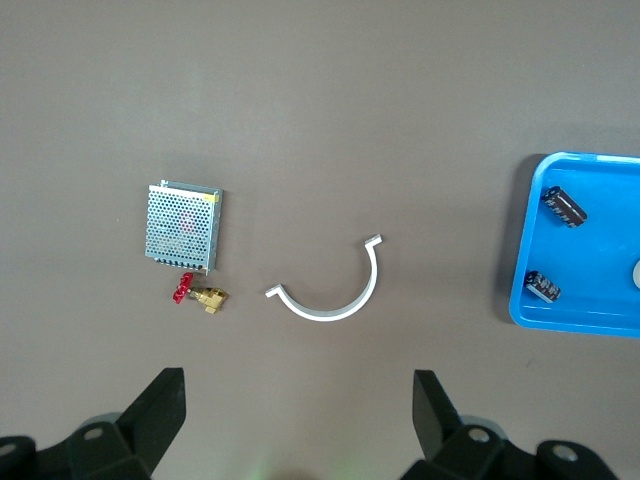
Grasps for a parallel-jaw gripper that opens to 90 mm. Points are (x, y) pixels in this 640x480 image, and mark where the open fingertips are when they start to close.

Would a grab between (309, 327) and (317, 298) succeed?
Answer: Yes

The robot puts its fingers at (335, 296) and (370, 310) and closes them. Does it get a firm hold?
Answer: Yes

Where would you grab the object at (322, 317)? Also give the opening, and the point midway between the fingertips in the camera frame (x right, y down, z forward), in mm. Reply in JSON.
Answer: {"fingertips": [[339, 293], [357, 320]], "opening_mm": 53, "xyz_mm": [40, 101, 621]}

